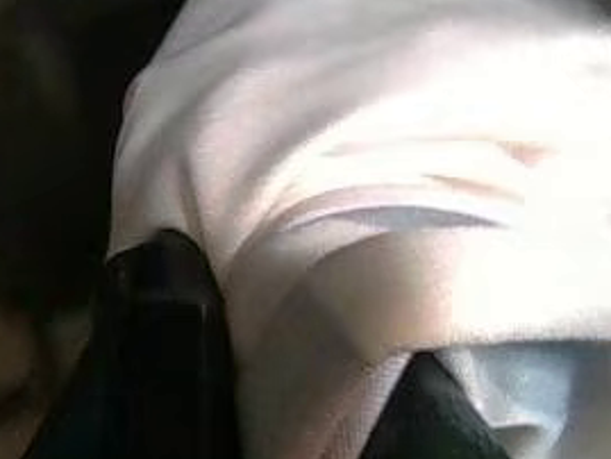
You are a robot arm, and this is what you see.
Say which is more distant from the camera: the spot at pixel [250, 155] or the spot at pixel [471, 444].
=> the spot at pixel [250, 155]
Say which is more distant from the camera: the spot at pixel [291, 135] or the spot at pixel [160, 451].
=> the spot at pixel [291, 135]
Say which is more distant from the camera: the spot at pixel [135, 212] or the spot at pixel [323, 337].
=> the spot at pixel [135, 212]
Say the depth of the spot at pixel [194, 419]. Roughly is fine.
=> around 67 mm
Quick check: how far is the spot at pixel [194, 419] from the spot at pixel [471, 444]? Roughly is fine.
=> around 19 mm
